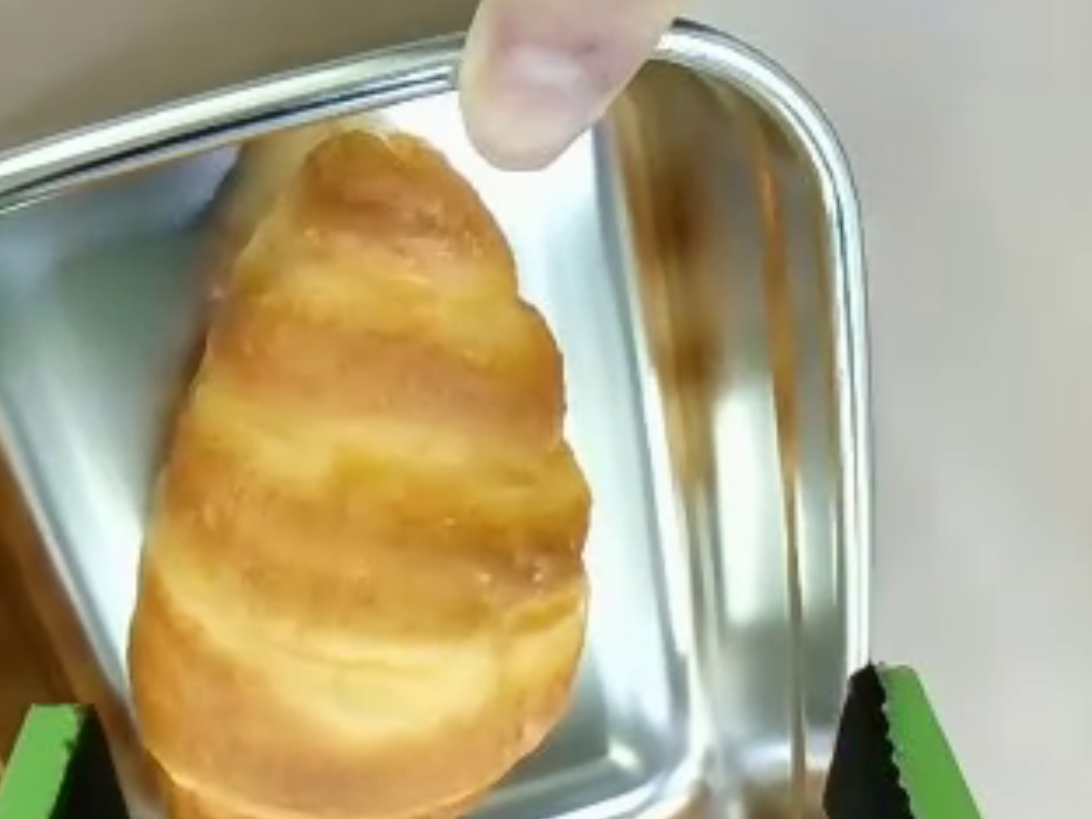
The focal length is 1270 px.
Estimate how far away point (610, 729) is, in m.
0.233
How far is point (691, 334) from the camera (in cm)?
19.4
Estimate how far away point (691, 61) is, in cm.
12.4
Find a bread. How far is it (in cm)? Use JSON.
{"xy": [362, 561], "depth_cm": 15.9}
